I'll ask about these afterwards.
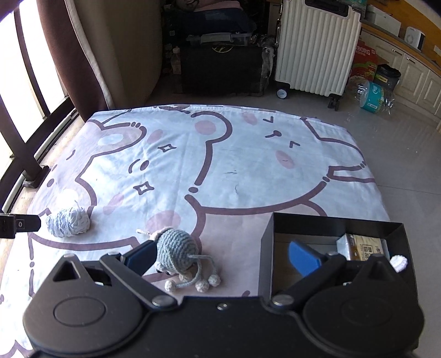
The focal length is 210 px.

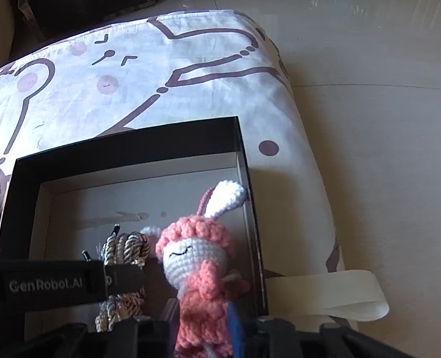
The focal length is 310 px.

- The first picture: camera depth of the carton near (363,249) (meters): 0.21
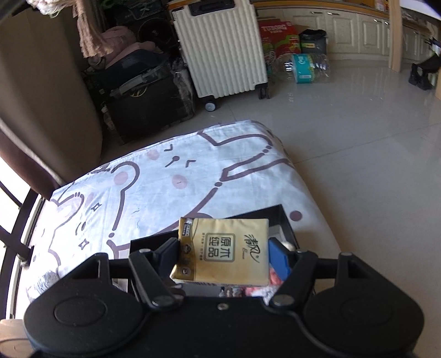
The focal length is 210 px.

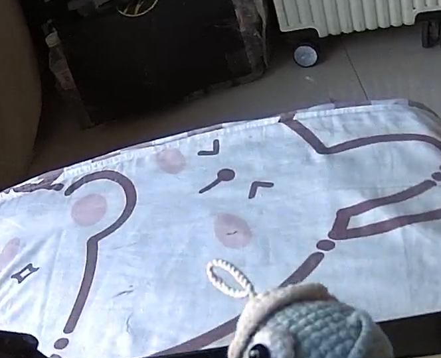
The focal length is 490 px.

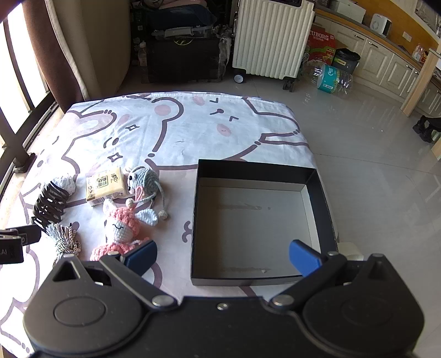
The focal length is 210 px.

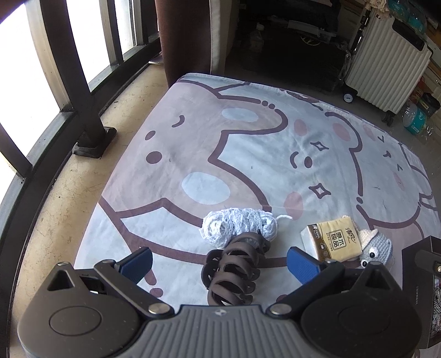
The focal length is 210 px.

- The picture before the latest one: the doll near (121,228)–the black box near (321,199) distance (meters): 0.30
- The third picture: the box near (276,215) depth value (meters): 0.24
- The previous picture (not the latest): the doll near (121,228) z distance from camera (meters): 0.26
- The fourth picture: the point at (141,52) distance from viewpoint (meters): 0.93
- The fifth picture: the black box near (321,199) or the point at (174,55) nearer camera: black box near (321,199)
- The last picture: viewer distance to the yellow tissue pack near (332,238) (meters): 0.22
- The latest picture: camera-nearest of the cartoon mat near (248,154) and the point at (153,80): cartoon mat near (248,154)
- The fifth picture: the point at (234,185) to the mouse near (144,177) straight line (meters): 0.15
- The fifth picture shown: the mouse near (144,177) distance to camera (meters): 0.31
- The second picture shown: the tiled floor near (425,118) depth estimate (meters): 0.54
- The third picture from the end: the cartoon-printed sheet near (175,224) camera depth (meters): 0.45
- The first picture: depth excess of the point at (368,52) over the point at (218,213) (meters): 0.49
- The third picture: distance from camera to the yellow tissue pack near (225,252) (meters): 0.13
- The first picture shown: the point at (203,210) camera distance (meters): 0.29
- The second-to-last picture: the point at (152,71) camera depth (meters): 0.82
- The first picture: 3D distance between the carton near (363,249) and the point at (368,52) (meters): 1.27
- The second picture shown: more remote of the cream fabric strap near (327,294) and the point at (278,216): point at (278,216)
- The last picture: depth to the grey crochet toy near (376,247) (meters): 0.20
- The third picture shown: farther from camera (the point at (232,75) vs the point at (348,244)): point at (232,75)
